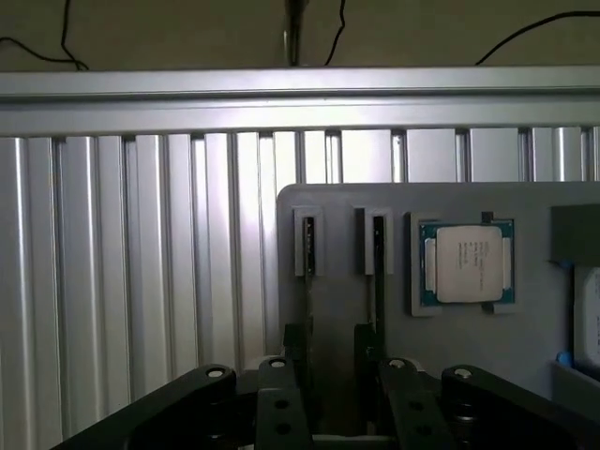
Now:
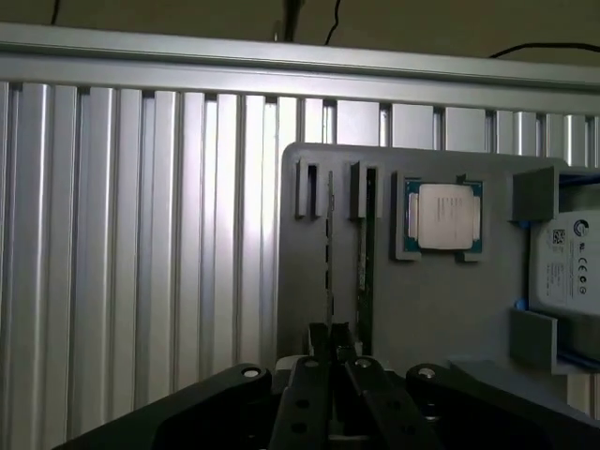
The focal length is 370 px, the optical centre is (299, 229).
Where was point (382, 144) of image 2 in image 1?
[396, 177]
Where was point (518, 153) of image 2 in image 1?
[560, 176]
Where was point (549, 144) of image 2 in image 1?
[597, 163]
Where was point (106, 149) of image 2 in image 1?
[88, 203]
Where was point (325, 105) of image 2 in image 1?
[328, 135]
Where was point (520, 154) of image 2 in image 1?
[562, 178]
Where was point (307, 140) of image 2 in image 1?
[308, 177]
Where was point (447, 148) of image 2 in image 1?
[473, 176]
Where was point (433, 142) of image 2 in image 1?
[455, 170]
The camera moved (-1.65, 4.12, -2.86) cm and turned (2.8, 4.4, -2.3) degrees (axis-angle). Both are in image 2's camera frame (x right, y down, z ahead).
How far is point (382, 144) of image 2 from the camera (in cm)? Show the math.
In image 1: (396, 177)
Lens distortion: small
Corrected for the turn = (396, 177) rotated by (-2.8, -4.4, 2.3) degrees = (367, 199)
Parallax in y = 199 - 144 = 55 px
Pixels from centre = 199 - 229 = -30 px
Depth = (focal length * move down - pixels from centre * move ahead) / parallax = (370 * 4.12 - (-30) * (-2.86)) / 55 = (1524.4 - 85.8) / 55 = 1438.6 / 55 = 26.2 cm
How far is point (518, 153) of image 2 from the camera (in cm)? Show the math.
In image 1: (560, 176)
Lens distortion: small
Corrected for the turn = (560, 176) rotated by (-2.8, -4.4, 2.3) degrees = (520, 206)
Parallax in y = 206 - 153 = 53 px
Pixels from centre = 206 - 229 = -23 px
Depth = (focal length * move down - pixels from centre * move ahead) / parallax = (370 * 4.12 - (-23) * (-2.86)) / 53 = (1524.4 - 65.78) / 53 = 1458.62 / 53 = 27.5 cm
